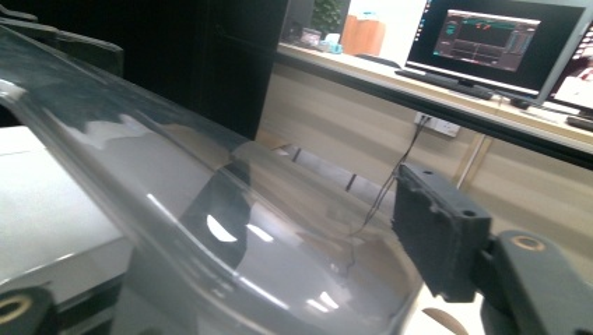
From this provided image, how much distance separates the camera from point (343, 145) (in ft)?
5.006

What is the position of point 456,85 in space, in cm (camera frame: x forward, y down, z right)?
(142.4, -38.8, 76.2)

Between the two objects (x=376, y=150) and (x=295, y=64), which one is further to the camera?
(x=376, y=150)

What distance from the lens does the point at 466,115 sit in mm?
859

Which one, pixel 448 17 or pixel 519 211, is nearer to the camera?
pixel 519 211

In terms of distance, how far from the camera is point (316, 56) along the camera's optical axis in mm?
1432

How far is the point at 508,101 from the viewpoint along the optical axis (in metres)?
1.316

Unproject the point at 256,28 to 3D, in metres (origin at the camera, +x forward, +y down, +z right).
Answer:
(1.231, -0.568, -0.157)

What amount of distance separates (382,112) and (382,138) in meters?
0.120

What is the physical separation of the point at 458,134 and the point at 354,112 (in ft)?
1.500

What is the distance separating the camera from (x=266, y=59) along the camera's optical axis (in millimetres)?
1232

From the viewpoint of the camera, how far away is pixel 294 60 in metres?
1.163

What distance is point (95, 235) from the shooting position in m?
0.273

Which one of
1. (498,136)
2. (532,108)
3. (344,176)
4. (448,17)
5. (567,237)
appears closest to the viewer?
(498,136)

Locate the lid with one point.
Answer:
(230, 231)

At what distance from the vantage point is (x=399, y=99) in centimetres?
96.0

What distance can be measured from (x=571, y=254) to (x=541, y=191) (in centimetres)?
25.1

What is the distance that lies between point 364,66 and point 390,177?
544mm
